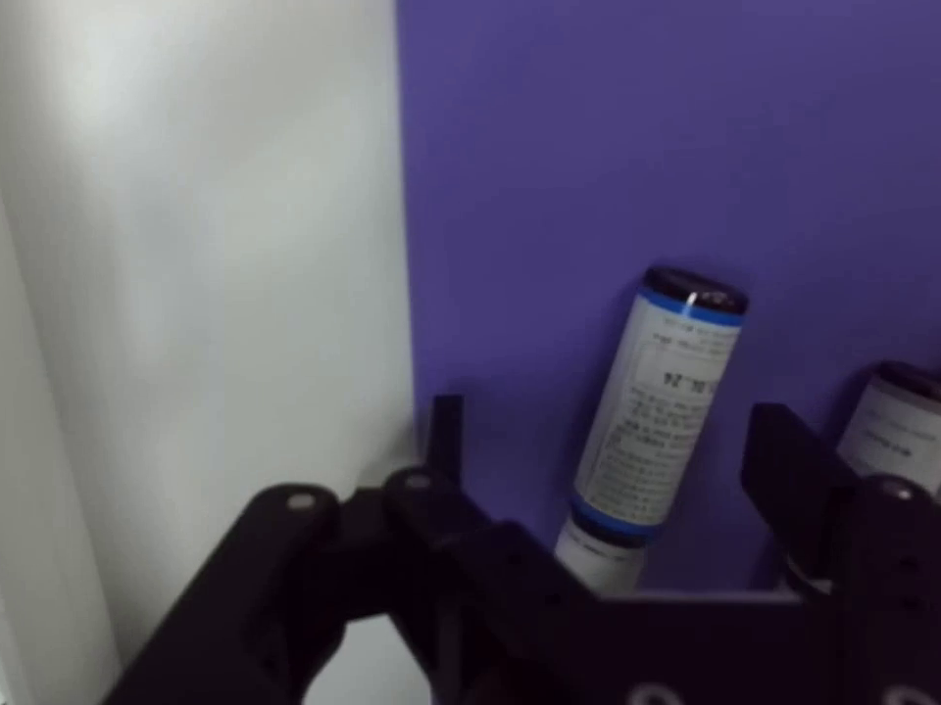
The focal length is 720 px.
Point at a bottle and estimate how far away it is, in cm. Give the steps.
Location: (657, 412)
Edges: (593, 415), (694, 449)
Size in pixels = sqrt((694 - 593)**2 + (449 - 415)**2) = 107 px
Physical size ~ 2.4 cm
Depth = focal length * physical size / size in pixels = 720 * 2.4 / 107 = 16.1 cm
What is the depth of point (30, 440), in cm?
15.6
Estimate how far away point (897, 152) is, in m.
0.17
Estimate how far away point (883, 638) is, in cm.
7.9
